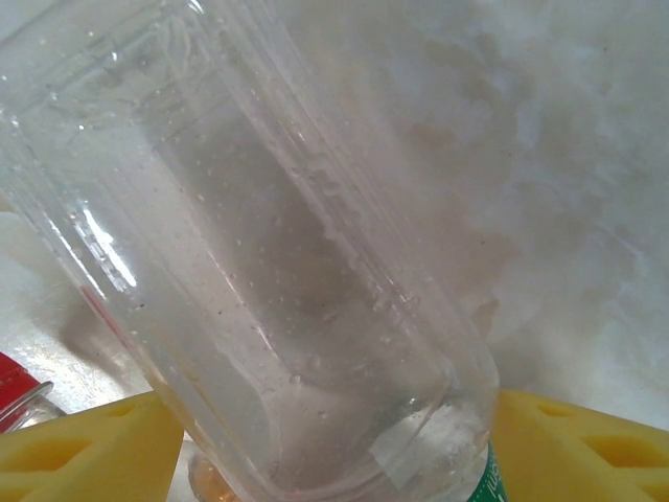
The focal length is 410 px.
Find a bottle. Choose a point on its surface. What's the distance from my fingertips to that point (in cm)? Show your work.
Where the fingertips would meet: at (337, 410), depth: about 9.3 cm
Bottle: at (210, 201), depth: about 12.3 cm
Forward = object depth - fingertip depth = 12.3 - 9.3 = 3.0 cm
Right of the fingertips: about -3.8 cm
Down from the fingertips: about -5.1 cm
Straight-line distance = sqrt(forward^2 + right^2 + down^2) = sqrt(3.0^2 + (-3.8)^2 + (-5.1)^2) = 7.0 cm
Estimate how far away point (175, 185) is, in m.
0.122
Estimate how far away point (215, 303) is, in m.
0.128
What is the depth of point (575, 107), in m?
0.119
